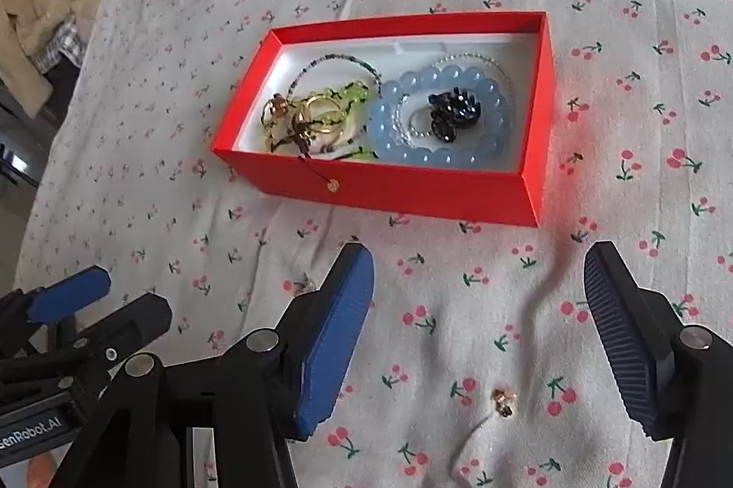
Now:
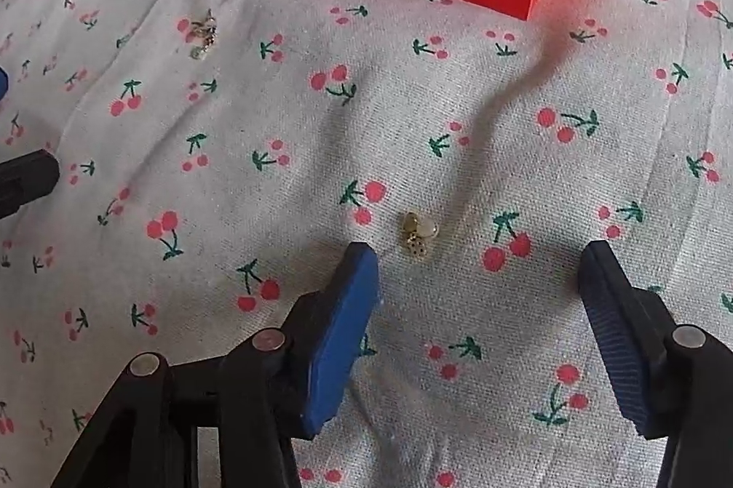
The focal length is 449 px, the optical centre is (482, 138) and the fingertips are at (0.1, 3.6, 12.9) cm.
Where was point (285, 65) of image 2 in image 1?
[380, 311]
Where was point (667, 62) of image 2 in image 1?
[647, 233]
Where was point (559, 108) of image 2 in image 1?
[574, 299]
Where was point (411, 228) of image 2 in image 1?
[499, 399]
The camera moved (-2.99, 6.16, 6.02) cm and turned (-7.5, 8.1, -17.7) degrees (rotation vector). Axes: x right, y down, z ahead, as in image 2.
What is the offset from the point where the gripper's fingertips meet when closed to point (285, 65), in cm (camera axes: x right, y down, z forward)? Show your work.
Match in image 1: (380, 311)
Lens distortion: too large to triangulate
Depth by eye ≈ 14.6 cm
Right of the camera ≈ -7.0 cm
Down from the camera ≈ -2.6 cm
Offset = (right, down, depth) - fingertips = (-7.0, -2.6, 14.6) - (0.1, 3.6, 12.9) = (-7.1, -6.2, 1.7) cm
Is that point where the fingertips would close? no
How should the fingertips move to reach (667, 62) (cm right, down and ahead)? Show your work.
Match in image 1: (647, 233)
Lens distortion: too large to triangulate
Depth by eye ≈ 14.7 cm
Right of the camera ≈ 6.5 cm
Down from the camera ≈ -2.7 cm
Offset = (right, down, depth) - fingertips = (6.5, -2.7, 14.7) - (0.1, 3.6, 12.9) = (6.4, -6.3, 1.8) cm
Is that point where the fingertips would close? no
